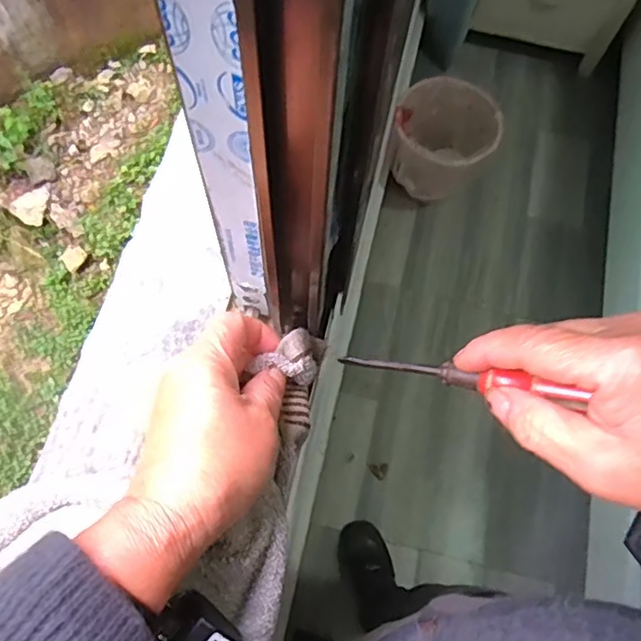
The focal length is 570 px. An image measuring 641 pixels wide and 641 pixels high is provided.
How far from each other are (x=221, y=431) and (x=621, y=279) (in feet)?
3.978

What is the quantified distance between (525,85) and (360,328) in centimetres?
87.6

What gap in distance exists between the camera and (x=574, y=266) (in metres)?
1.416

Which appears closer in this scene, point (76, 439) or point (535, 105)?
point (76, 439)

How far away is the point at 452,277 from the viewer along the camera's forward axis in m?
1.414

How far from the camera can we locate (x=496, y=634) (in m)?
0.230

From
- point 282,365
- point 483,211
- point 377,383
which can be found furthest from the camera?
point 483,211

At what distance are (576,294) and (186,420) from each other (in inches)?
50.63

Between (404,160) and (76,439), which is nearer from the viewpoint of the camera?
(76,439)

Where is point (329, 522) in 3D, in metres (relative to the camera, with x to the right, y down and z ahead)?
(0.020, 0.431, 1.226)

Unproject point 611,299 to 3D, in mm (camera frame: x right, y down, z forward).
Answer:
(630, -46, 1244)

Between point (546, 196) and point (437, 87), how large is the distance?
0.402 m

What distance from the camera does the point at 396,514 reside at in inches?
48.39

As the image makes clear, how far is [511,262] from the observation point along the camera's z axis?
1452mm

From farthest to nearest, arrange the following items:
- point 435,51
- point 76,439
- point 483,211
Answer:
1. point 435,51
2. point 483,211
3. point 76,439

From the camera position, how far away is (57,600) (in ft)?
0.650

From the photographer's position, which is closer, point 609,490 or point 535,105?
point 609,490

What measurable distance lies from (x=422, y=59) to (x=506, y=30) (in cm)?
24.1

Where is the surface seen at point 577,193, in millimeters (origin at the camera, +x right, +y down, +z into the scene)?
(668, -331, 1493)

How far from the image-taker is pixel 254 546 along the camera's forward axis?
0.277 metres

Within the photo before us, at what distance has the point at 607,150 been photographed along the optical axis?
1.486 m

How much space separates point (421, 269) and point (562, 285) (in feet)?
1.119

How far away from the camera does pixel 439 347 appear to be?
1337 mm
